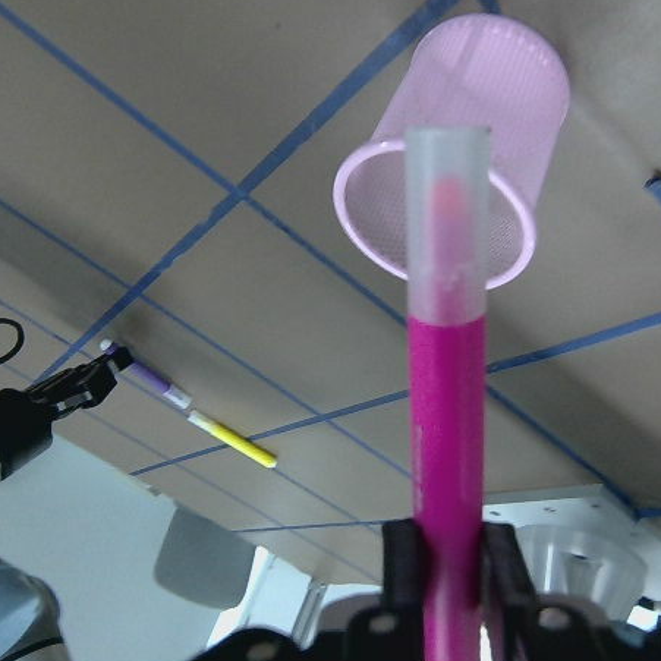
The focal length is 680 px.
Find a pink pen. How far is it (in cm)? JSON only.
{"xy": [446, 159], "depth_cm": 12.3}
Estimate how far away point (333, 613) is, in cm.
13.5
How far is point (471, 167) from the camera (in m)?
0.124
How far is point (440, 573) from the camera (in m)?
0.144
